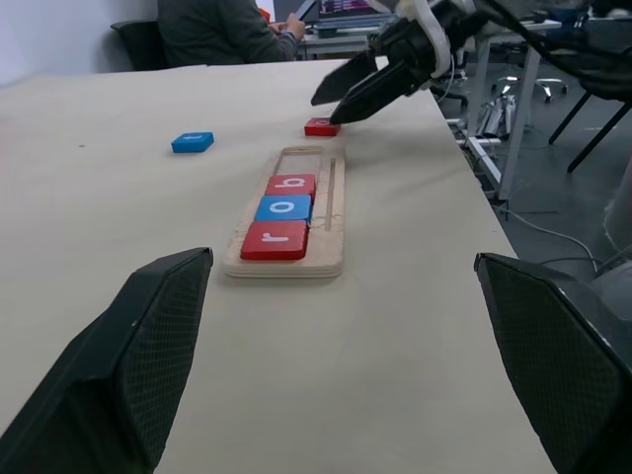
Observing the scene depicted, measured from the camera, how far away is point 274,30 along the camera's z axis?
1118mm

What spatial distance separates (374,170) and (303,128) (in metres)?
0.117

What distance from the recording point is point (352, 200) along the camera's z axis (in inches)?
10.21

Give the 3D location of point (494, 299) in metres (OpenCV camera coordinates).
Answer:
(0.043, 0.015, 0.094)

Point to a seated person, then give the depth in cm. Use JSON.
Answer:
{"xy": [222, 29], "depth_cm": 102.6}

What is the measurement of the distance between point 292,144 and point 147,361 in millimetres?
303

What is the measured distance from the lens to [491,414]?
0.117 meters

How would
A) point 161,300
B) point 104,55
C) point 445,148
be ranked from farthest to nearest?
point 104,55 > point 445,148 > point 161,300

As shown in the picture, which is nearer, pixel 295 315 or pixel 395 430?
pixel 395 430

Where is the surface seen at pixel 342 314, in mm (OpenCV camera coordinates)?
(11, 34, 172)

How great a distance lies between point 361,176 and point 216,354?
0.180 m

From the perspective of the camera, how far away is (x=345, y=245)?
217 millimetres

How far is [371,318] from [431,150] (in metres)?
0.191

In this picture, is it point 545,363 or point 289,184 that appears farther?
point 289,184

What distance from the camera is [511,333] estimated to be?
3.34 inches

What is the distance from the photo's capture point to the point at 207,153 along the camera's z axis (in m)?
0.348

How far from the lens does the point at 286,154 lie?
32.0 centimetres

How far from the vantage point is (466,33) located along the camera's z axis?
0.296 metres
